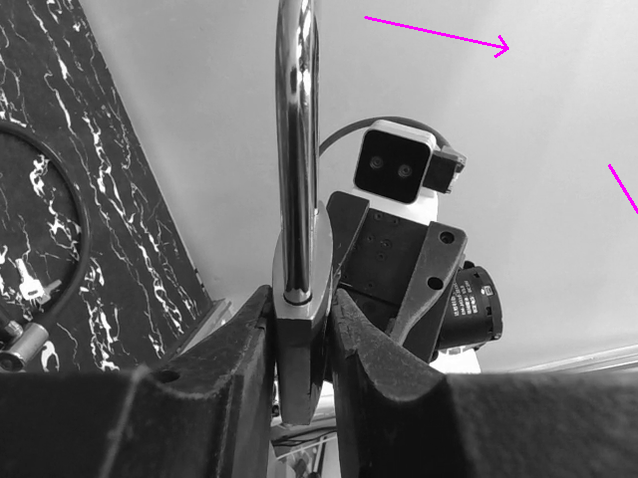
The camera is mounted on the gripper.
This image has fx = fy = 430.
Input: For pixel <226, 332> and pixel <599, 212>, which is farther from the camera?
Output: Looks like pixel <599, 212>.
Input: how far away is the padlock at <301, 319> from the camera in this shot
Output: I'd say 0.111 m.
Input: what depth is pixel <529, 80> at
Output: Its depth is about 0.641 m.
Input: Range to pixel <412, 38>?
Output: Somewhere near 0.645 m.
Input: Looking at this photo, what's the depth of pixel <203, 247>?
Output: I'd estimate 0.782 m.
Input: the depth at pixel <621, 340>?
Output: 0.749 m from the camera.
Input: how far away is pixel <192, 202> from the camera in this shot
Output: 0.763 m.
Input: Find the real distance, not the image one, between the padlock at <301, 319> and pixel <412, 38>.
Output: It comes to 0.639 m.
